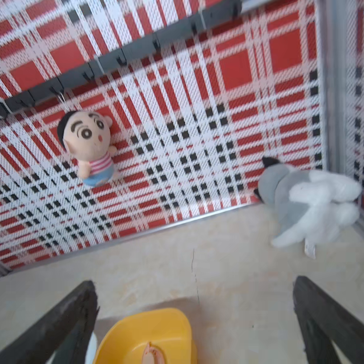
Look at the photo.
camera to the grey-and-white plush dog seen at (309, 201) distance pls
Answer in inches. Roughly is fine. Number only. 15
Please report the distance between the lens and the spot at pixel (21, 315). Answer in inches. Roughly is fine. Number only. 24
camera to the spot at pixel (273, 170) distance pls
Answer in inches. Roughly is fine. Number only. 21
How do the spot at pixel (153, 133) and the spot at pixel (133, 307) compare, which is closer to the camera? spot at pixel (133, 307)
